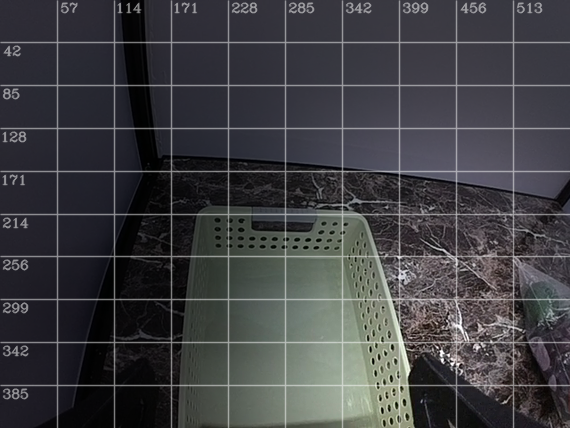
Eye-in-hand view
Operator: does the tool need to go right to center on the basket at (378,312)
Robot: yes
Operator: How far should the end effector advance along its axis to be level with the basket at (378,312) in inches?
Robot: ~7.1 in
